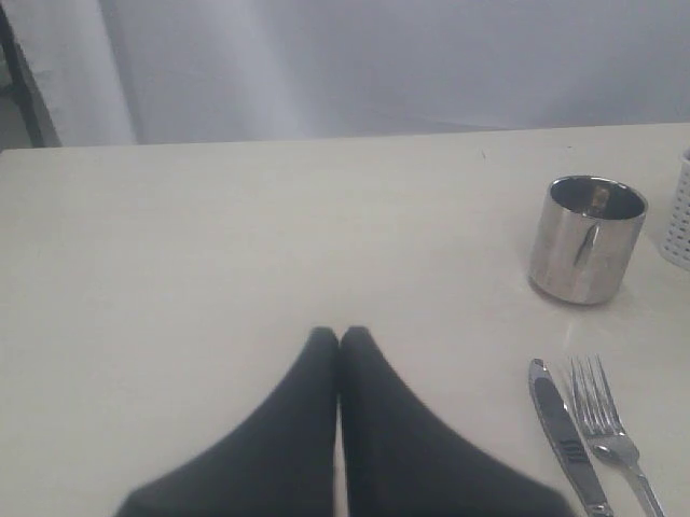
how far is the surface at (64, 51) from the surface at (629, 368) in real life It comes to 746mm.
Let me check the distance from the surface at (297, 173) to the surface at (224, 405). About 325mm.
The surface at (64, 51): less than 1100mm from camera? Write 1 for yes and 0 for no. 1
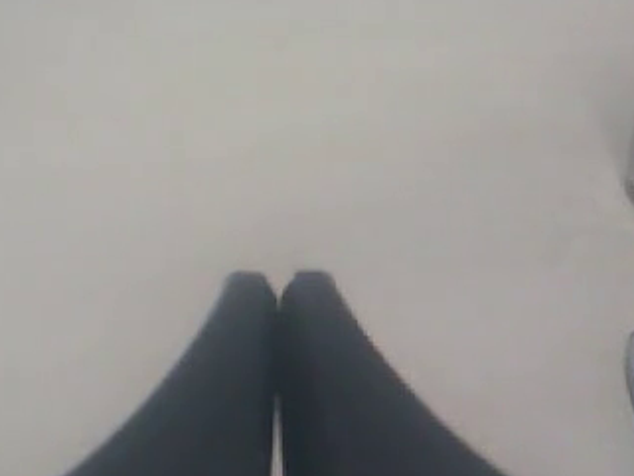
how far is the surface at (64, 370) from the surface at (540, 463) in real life It comes to 167mm.
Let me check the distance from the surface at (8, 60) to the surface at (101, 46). About 51mm.
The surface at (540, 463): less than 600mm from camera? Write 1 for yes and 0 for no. 1
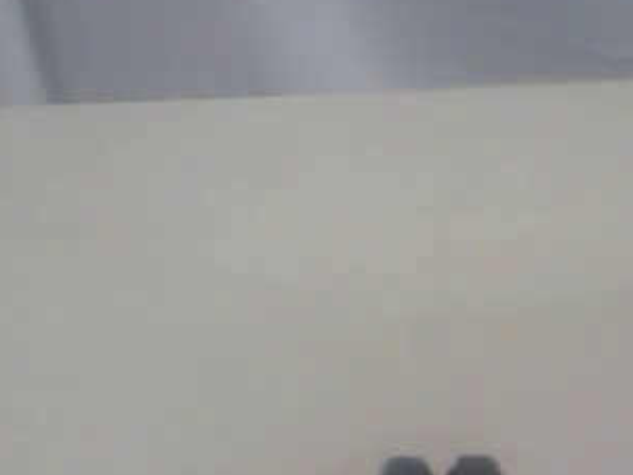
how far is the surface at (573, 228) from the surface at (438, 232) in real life It comes to 70mm.
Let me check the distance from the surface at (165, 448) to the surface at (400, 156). About 255mm.
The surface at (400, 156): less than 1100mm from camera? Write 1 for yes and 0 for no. 1
